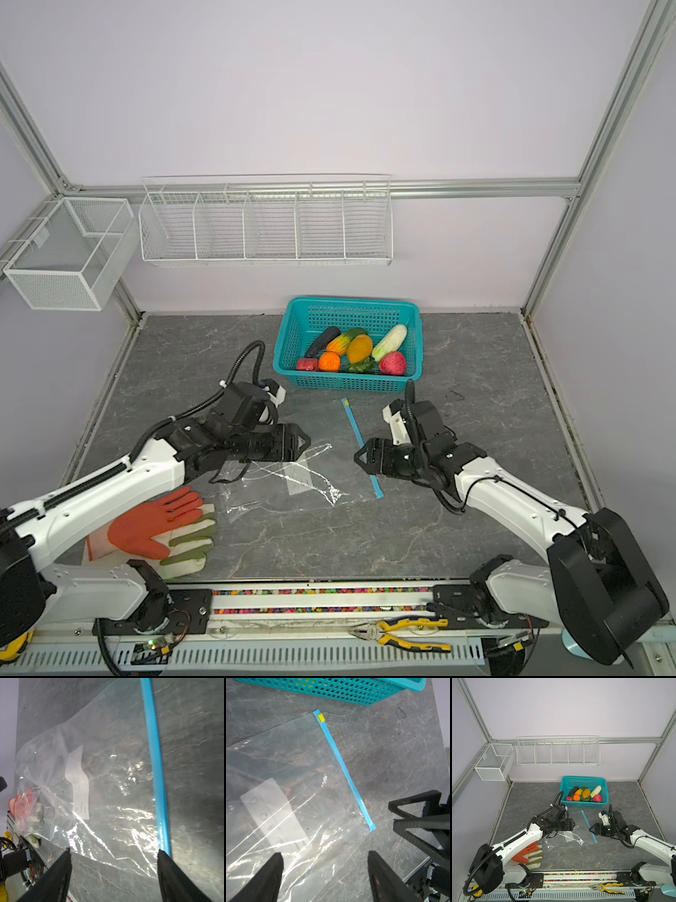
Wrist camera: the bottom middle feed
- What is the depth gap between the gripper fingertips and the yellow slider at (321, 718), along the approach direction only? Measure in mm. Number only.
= 220
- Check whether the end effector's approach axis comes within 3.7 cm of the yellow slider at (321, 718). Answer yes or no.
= no
